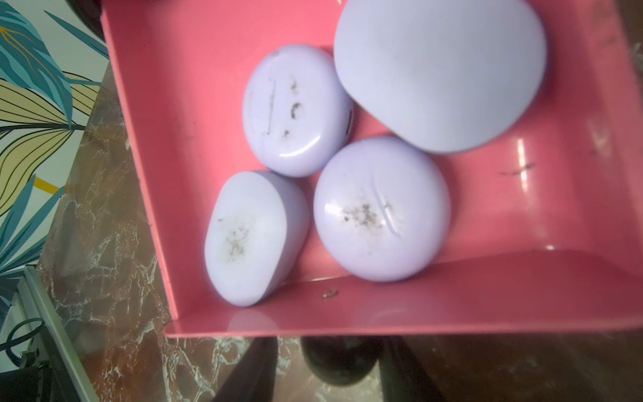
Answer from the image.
Q: Which one is less deep in the scene, the spot at pixel (140, 216) or the spot at pixel (147, 169)?
A: the spot at pixel (147, 169)
Q: Say the depth of the spot at pixel (363, 29). Use cm.
A: around 7.5 cm
Q: How far is it from the spot at pixel (140, 216) over to the spot at pixel (599, 361)? Use cm.
A: around 37.0 cm
Q: How much distance separates the camera from the spot at pixel (398, 270)? Use cm.
A: around 8.4 cm
Q: Is the separation between the spot at pixel (438, 22) and the camera under 10 cm? True or false?
A: true
Q: what depth is the spot at pixel (269, 158) at
Use cm.
A: around 10.4 cm
